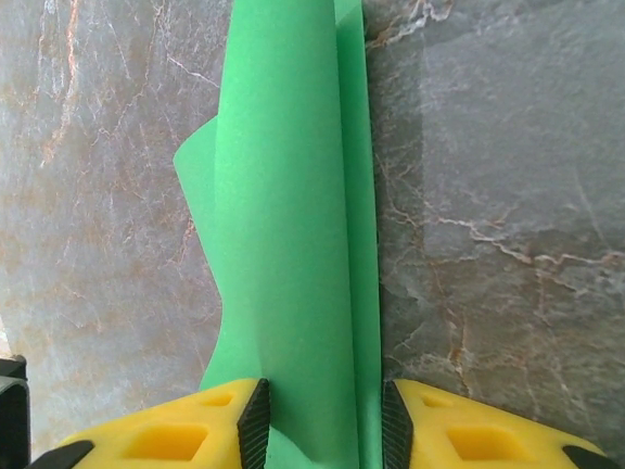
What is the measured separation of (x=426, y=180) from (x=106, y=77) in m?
0.143

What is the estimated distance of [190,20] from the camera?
0.387ft

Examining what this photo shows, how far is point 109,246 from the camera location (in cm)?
20.2

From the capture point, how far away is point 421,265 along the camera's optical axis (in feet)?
0.266

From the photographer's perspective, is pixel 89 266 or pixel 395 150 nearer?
pixel 395 150

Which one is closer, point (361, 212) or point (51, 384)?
point (361, 212)

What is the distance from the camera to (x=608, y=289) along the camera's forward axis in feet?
0.194

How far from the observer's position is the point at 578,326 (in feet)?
0.206

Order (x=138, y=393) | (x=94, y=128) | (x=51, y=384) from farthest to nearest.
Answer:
(x=51, y=384), (x=138, y=393), (x=94, y=128)

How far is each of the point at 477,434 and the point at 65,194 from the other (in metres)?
0.238

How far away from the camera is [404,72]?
0.246 ft

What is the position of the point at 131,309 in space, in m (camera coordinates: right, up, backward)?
(-0.084, -0.035, -0.199)

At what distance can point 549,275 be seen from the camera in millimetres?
64

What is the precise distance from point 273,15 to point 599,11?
4.6cm

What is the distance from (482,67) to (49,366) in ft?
1.430

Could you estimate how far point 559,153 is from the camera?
6.0cm

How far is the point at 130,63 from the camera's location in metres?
0.148

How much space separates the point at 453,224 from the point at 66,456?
70mm

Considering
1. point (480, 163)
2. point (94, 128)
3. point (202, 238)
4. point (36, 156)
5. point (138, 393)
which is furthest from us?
point (36, 156)

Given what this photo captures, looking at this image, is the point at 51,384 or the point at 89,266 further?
the point at 51,384

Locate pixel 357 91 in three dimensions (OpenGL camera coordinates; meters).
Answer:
(0.008, 0.026, -0.076)

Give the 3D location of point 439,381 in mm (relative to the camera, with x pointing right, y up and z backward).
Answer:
(26, -29, -84)

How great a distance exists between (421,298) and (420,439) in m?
0.027
